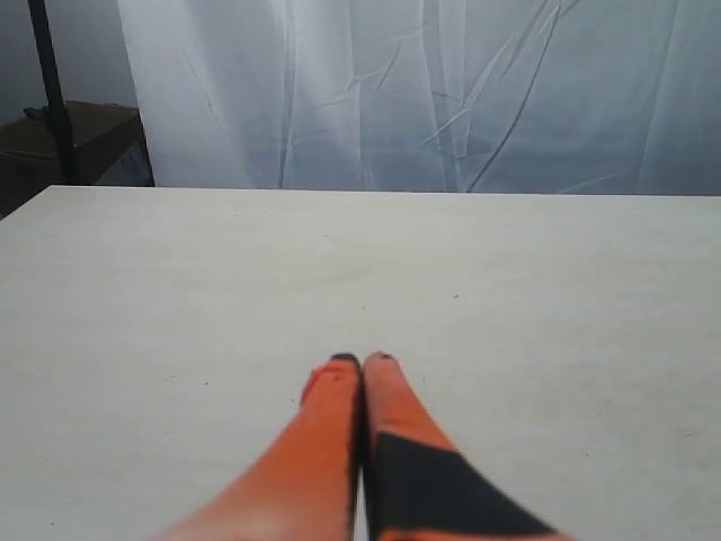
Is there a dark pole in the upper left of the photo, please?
Yes, there is.
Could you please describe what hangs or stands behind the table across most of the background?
A wrinkled, pale grey-blue sheet.
Quick one: depth of the spot at pixel (500,143)?
Roughly 76.6 cm.
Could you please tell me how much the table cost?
Can't tell from the photo.
Estimate how far the spot at pixel (718,281) lies from the cardboard box at (99,120) in the physical scene.
Roughly 86.3 cm.
